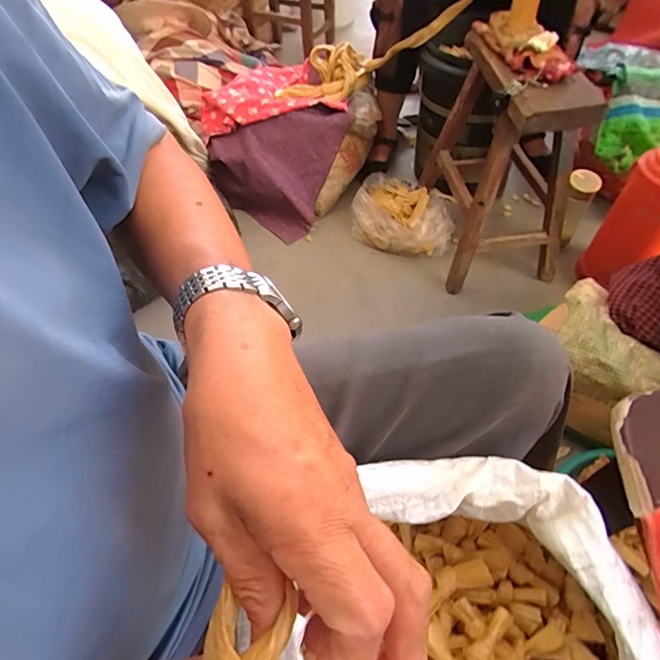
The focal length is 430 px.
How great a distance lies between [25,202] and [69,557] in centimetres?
15.9

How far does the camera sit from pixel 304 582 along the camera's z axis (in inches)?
5.96

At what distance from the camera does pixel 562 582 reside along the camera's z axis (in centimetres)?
39.2

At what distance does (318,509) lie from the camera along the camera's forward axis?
159 mm

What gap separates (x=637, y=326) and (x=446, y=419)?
21.41 inches

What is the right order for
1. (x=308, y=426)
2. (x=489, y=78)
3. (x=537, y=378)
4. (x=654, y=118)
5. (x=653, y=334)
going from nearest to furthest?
(x=308, y=426), (x=537, y=378), (x=653, y=334), (x=489, y=78), (x=654, y=118)

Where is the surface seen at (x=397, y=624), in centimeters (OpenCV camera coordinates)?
(2.5, 11.0, 16.1)

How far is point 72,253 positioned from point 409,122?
58.86 inches

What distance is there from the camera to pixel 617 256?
100.3cm

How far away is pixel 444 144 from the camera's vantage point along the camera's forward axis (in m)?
1.11

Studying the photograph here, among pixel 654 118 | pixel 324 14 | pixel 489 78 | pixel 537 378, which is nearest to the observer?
pixel 537 378

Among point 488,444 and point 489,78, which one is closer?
point 488,444

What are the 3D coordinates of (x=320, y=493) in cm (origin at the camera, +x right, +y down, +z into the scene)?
(-0.4, 6.1, 16.3)

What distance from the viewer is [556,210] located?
984 millimetres

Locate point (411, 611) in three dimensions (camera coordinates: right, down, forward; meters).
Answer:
(0.030, 0.104, 0.161)

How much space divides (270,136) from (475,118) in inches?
20.24

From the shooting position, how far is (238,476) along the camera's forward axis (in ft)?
0.54

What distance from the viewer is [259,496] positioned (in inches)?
6.23

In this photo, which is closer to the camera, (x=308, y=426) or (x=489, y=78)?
(x=308, y=426)

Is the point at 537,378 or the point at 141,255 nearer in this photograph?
the point at 141,255

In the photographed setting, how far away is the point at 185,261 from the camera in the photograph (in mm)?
231

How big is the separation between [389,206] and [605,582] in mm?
989

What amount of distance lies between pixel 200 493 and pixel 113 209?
0.609ft
